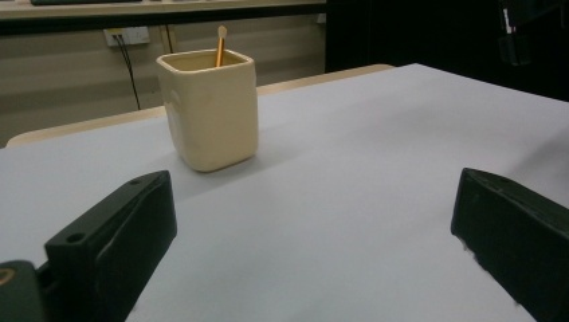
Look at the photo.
- Estimate the camera's range to the surface at (507, 264). Report lengths in m.
- 0.065 meters
- From this vantage point, how far off is the surface at (436, 167), in m?
- 0.328 meters
- what is distance of the surface at (317, 266) to the camera
Report lengths in m.
- 0.215 meters
- Find the depth of the surface at (411, 199). Report lengths in m.
- 0.280 meters
- what is distance of the surface at (440, 183) to the camera
Report lengths in m.
- 0.303 meters
